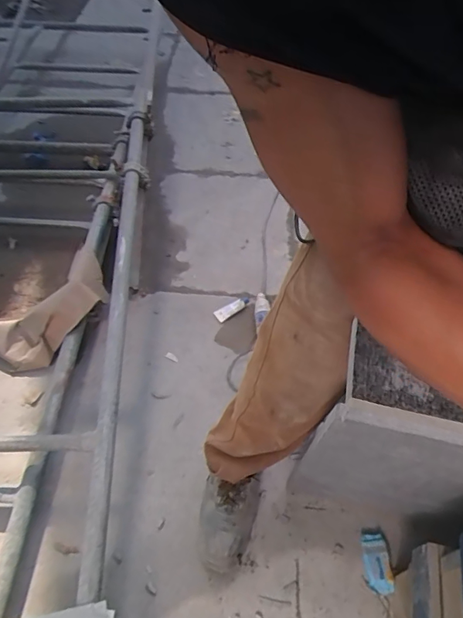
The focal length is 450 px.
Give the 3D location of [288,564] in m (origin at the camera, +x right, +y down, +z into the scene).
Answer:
(0.118, 0.533, 0.946)

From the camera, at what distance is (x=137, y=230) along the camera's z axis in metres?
1.24

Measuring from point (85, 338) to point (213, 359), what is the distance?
348 millimetres

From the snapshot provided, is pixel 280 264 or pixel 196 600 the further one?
pixel 280 264

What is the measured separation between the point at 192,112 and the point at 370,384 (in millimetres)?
1665

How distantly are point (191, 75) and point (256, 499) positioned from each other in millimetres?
1662

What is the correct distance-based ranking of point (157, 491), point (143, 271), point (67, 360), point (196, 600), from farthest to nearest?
point (143, 271) > point (67, 360) > point (157, 491) > point (196, 600)

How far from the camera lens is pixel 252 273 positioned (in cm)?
139.4

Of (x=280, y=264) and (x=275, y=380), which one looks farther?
(x=280, y=264)

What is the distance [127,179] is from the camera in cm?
126.1

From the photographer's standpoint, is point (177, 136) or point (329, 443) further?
point (177, 136)

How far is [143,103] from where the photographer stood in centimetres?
141.3

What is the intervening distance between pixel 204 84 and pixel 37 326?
125.3cm

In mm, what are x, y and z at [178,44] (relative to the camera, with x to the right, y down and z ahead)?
(-235, -1171, 2011)

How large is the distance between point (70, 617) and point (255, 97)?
3.001 feet

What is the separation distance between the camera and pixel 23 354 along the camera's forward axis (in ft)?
3.96

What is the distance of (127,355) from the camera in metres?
1.20

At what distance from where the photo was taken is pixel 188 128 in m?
1.75

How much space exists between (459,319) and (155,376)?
3.285 ft

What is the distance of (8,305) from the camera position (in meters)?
1.33

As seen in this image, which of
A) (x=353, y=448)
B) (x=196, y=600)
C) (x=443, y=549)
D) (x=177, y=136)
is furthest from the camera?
(x=177, y=136)

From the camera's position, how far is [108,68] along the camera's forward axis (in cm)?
185.7

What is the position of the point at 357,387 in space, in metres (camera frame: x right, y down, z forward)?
(0.103, 0.064, 0.368)
